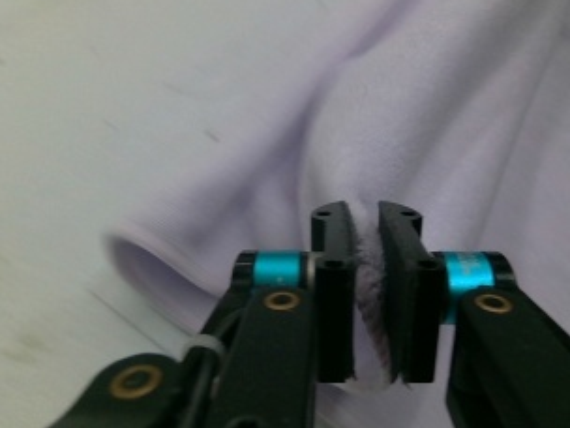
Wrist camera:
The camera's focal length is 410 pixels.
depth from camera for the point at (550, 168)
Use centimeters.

20.9

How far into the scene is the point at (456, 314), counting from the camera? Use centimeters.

7.1

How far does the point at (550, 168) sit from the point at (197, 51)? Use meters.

0.221

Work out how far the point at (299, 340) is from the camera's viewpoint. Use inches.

2.4

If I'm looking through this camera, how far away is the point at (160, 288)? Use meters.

0.173

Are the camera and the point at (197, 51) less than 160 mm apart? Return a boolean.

False

